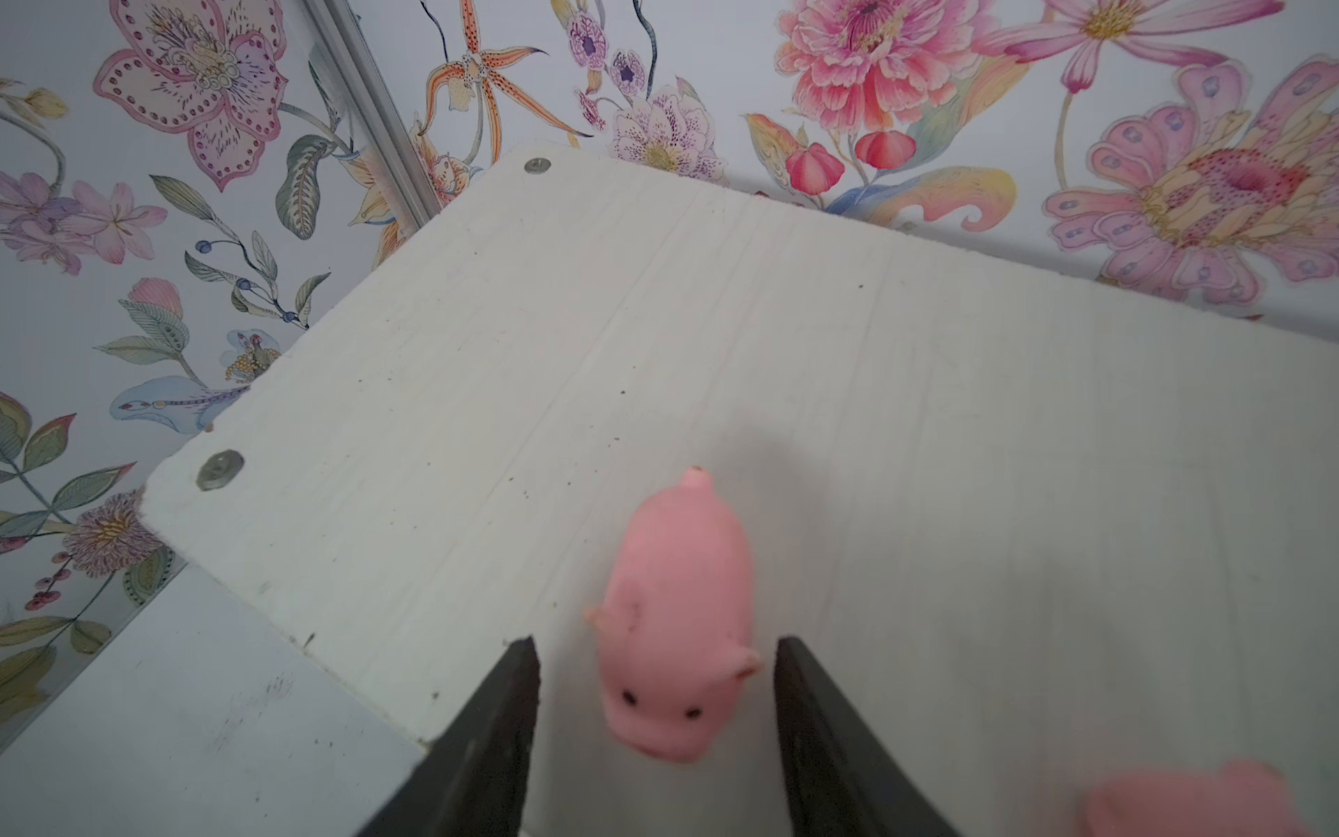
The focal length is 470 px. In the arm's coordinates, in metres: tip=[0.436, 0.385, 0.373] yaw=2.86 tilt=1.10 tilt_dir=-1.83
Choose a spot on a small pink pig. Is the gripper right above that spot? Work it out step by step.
Small pink pig: at (1127, 800)
Spot straight below the gripper: (649, 671)
Offset right in the picture ≈ 0.081 m
Offset up in the picture ≈ -0.020 m
Picture right, in the arm's axes = (cos(yaw), sin(yaw)) = (cos(2.86), sin(2.86)) = (-0.961, 0.278)
Picture up, in the arm's axes = (-sin(yaw), cos(yaw)) = (-0.278, -0.961)
Move = offset right × picture right + offset up × picture up = 0.081 × (-0.961, 0.278) + (-0.020) × (-0.278, -0.961) = (-0.072, 0.042) m
New position = tip + move = (0.436, 0.385) + (-0.072, 0.042) = (0.364, 0.427) m
Distance to move = √((-0.072)² + 0.042²) = 0.083 m
Lined up (within 0.02 m)? 0.083 ≥ 0.02, so no
